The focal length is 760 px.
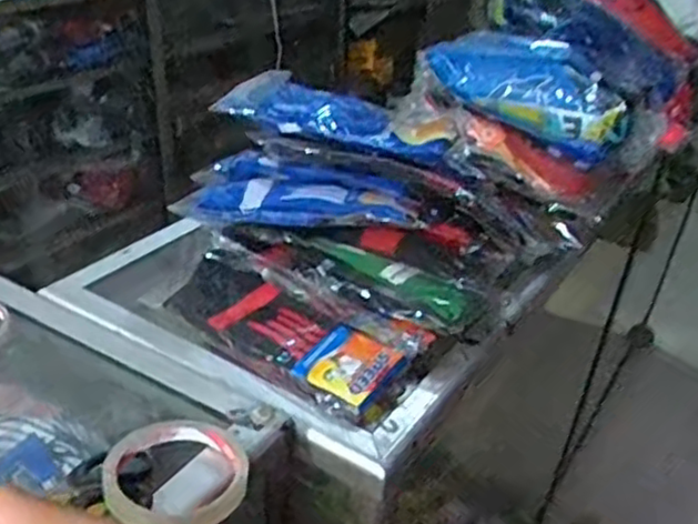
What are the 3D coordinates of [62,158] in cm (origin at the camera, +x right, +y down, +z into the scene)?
(-80.0, -29.0, 212.2)

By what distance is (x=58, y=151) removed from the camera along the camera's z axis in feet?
6.92

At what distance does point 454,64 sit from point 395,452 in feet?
1.86

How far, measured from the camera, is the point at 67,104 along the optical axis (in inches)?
82.33

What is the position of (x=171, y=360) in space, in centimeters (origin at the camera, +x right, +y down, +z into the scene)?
(-14.5, 8.0, 61.6)

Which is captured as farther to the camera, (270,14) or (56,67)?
(270,14)

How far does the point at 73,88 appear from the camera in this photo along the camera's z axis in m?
2.09

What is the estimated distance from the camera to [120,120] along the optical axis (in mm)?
2231

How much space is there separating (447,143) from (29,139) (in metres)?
1.62

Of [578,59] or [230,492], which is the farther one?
[578,59]

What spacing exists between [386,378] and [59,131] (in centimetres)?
177.7

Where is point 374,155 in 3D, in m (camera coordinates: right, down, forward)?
(0.024, -0.099, 0.711)

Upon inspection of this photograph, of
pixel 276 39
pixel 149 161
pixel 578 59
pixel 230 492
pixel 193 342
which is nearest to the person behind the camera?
pixel 230 492

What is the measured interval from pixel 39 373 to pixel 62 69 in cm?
163.0

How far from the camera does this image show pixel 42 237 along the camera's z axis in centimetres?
213.1

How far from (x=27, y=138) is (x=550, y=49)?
154.1cm

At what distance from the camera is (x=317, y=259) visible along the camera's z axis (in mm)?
718

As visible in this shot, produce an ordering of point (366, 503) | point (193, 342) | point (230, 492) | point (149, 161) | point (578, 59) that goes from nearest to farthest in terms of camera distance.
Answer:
1. point (230, 492)
2. point (366, 503)
3. point (193, 342)
4. point (578, 59)
5. point (149, 161)

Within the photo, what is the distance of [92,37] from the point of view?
2.07 metres

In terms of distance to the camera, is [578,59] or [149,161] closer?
[578,59]

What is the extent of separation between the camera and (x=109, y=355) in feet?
2.01

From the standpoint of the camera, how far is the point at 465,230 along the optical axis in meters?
0.72

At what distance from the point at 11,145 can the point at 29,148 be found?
0.05 meters
